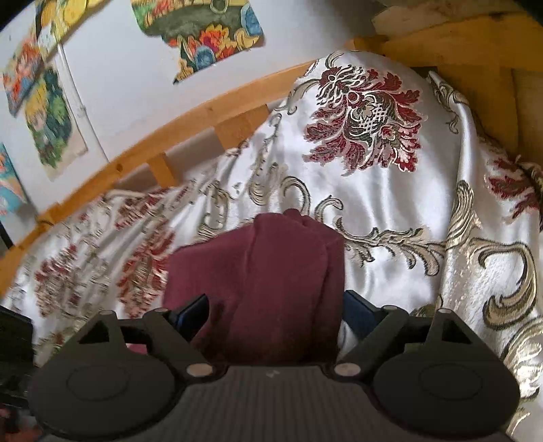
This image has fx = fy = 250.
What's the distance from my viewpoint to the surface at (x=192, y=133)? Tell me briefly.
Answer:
Roughly 48.7 centimeters from the viewpoint.
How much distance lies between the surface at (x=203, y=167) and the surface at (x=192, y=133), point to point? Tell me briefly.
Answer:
The distance is about 9.3 centimeters.
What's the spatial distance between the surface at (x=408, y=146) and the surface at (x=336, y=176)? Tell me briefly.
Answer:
roughly 7.9 centimeters
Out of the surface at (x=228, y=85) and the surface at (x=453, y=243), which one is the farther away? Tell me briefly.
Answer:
The farther one is the surface at (x=228, y=85).
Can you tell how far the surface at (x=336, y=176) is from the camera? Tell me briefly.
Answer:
Maybe 23.5 centimeters.
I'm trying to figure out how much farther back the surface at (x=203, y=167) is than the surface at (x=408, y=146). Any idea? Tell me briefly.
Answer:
The surface at (x=203, y=167) sits 35.1 centimeters further back.
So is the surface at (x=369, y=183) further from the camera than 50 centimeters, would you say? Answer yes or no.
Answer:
No
